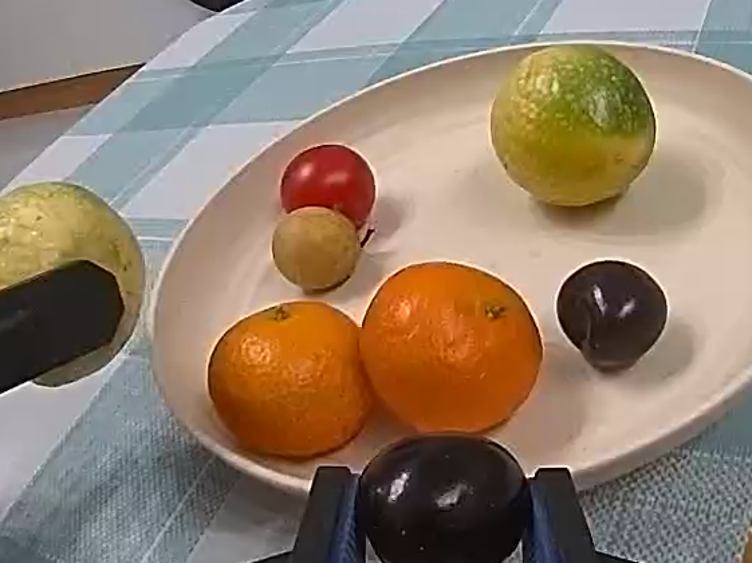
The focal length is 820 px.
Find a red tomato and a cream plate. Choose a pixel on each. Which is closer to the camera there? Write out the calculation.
Red tomato: pixel (330, 177), depth ≈ 25.8 cm
Cream plate: pixel (732, 213), depth ≈ 22.8 cm
Compare the depths: 22.8 < 25.8
Closer to the camera: cream plate
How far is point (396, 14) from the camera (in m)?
0.44
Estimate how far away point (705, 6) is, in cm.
35.2
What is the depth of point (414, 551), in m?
0.11
